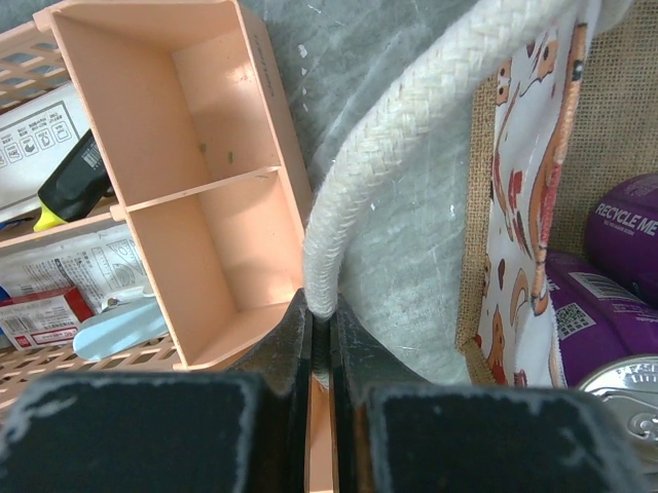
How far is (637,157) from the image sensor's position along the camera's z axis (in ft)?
0.696

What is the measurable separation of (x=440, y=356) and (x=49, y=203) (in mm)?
250

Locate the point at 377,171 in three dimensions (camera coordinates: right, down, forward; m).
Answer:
(0.009, -0.013, 0.069)

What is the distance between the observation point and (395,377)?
77 mm

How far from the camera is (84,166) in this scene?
212mm

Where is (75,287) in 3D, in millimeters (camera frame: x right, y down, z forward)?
(-174, 26, 275)

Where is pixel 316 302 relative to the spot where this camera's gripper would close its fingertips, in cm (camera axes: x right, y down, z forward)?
(-0.4, -0.4, -4.0)

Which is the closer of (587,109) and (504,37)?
(504,37)

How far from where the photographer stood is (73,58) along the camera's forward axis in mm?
164

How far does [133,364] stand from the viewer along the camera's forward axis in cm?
21.6

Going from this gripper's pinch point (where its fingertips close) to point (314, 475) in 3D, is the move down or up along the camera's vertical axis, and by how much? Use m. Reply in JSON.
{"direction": "down", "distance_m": 0.033}

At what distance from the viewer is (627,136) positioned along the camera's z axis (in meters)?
0.210

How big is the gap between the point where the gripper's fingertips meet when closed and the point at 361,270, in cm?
11.0

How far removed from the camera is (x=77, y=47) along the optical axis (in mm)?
166

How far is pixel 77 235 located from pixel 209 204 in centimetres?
9.8

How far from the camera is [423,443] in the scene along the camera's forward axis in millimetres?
30

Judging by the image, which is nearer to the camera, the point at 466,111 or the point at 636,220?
the point at 636,220

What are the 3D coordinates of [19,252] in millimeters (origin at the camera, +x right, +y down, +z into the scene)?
(-211, 2, 272)

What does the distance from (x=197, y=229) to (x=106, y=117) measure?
74 millimetres

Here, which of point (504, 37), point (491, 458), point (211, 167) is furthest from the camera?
point (211, 167)

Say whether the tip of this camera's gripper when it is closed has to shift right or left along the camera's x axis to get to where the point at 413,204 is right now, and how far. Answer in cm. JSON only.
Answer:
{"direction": "right", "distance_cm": 5.0}

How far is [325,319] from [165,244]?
0.376 feet

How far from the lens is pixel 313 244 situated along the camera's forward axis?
87mm

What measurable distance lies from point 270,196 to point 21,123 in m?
0.149

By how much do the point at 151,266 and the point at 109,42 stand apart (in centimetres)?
10.6

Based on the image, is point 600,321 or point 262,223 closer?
point 600,321

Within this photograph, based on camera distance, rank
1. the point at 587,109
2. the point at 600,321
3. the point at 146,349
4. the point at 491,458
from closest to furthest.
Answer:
the point at 491,458, the point at 600,321, the point at 587,109, the point at 146,349
